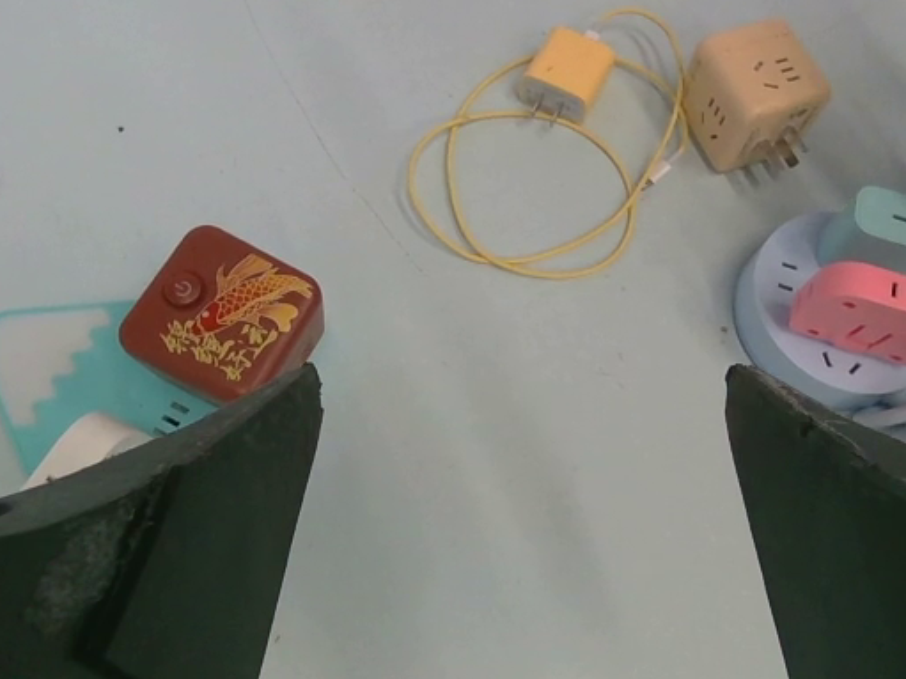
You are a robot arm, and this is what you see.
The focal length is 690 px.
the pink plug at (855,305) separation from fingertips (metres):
0.20
